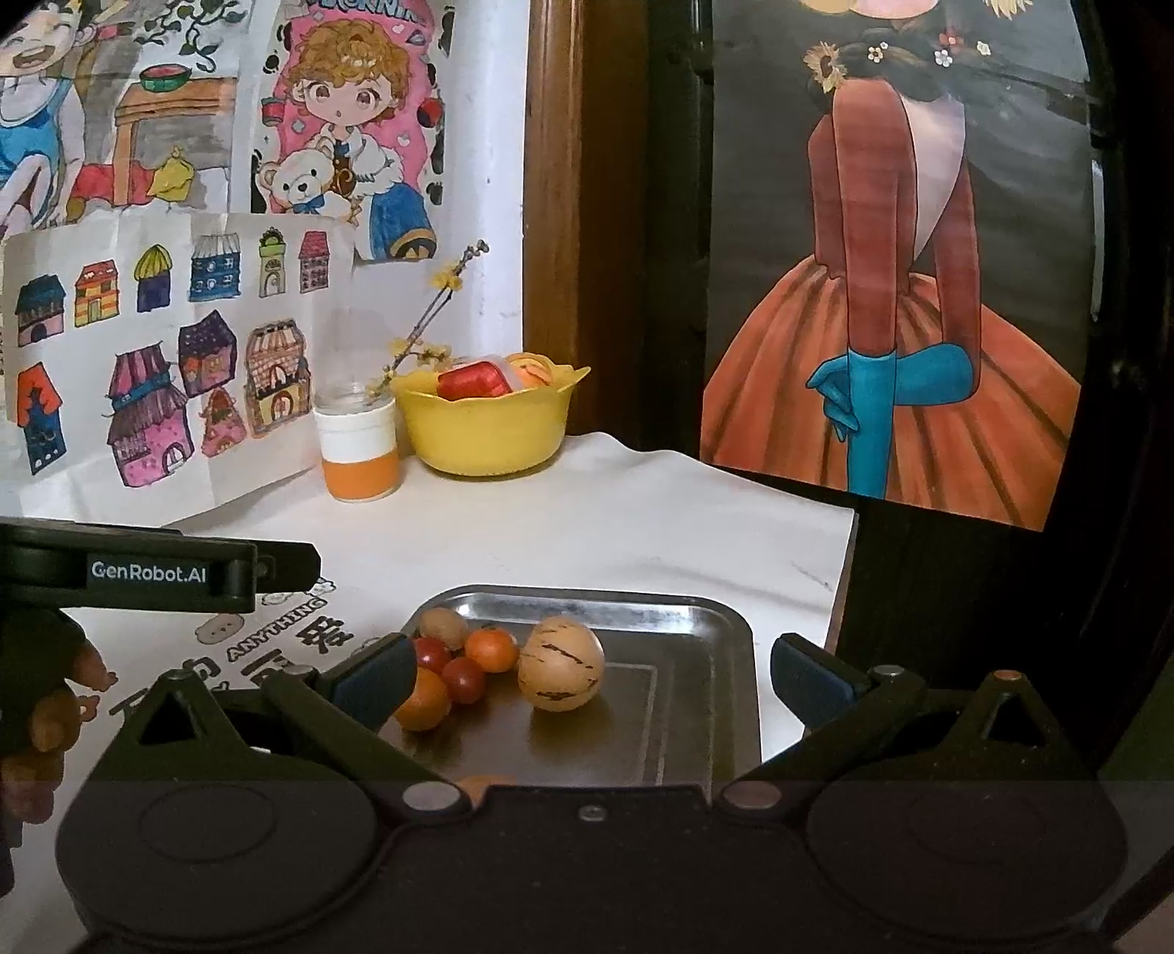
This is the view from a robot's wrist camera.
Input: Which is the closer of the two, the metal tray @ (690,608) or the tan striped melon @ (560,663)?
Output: tan striped melon
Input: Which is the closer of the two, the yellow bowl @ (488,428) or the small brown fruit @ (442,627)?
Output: small brown fruit
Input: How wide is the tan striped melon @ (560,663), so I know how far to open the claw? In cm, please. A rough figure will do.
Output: 4
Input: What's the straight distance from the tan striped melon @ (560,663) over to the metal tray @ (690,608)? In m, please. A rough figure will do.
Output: 0.11
